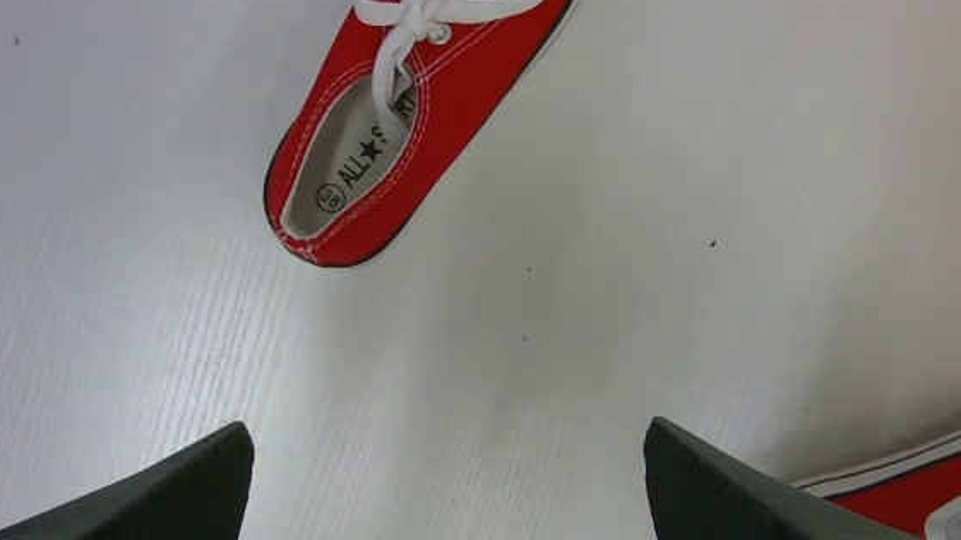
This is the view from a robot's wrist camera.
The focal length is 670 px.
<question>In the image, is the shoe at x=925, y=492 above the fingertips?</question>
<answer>no</answer>
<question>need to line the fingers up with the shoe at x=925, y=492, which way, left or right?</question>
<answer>right</answer>
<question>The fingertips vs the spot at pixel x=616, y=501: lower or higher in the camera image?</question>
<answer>higher</answer>
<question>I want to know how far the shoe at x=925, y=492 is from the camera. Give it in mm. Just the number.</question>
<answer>336</answer>
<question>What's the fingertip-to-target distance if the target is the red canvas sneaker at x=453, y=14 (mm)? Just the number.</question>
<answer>187</answer>
